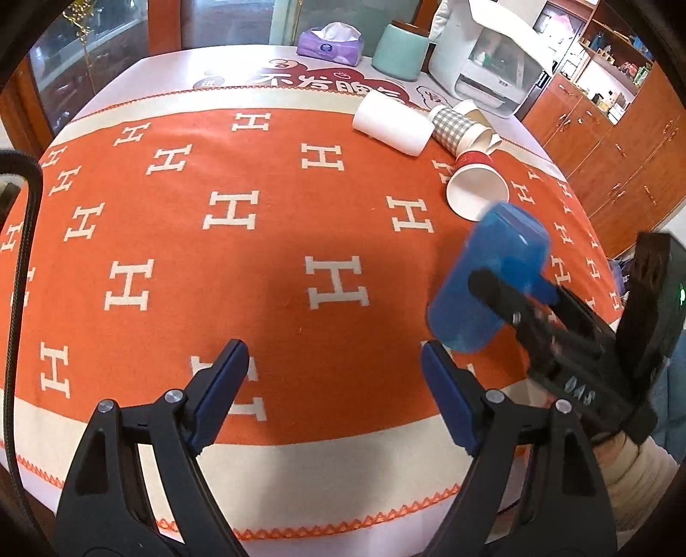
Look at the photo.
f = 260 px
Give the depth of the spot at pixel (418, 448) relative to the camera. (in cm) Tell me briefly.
Roughly 16 centimeters from the viewpoint.
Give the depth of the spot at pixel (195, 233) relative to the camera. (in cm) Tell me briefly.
Roughly 20 centimeters from the viewpoint.
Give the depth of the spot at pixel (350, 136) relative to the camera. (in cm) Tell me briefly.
Roughly 31 centimeters from the viewpoint.
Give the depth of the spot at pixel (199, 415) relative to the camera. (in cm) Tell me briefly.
Roughly 7 centimeters from the viewpoint.
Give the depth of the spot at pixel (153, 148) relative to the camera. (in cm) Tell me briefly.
Roughly 24 centimeters from the viewpoint.
